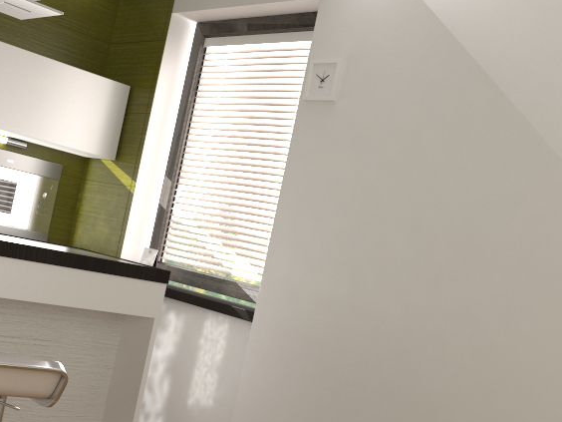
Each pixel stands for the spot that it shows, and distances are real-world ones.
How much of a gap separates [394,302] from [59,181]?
255 centimetres

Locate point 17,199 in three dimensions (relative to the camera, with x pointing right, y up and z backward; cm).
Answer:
(-150, 7, -496)

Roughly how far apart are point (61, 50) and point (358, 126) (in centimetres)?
221

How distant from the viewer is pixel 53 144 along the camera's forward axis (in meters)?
4.76

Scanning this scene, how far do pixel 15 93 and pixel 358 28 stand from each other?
1.88 meters

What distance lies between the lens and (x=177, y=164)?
4901 millimetres

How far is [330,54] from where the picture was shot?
3.83m

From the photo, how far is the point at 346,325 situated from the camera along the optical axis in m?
3.48

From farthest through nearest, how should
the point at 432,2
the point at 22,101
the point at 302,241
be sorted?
the point at 22,101 → the point at 302,241 → the point at 432,2

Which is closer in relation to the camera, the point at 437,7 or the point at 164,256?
the point at 437,7

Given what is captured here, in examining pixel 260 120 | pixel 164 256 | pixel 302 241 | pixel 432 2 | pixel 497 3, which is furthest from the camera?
pixel 260 120

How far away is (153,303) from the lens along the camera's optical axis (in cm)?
346

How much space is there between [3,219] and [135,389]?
186cm

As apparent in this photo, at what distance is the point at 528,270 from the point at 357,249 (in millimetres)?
747

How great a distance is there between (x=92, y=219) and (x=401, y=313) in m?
2.38

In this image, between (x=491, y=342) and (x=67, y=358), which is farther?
(x=67, y=358)

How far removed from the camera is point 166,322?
14.6 ft

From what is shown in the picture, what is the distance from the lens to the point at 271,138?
444 cm

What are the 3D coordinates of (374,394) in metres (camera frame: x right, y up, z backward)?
(0.35, -0.69, -3.33)

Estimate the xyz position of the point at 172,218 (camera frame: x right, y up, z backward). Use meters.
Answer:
(-0.60, -0.04, -4.89)

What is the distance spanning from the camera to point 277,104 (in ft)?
14.6

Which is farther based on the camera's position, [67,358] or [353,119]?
[353,119]

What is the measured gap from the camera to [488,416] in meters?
2.98
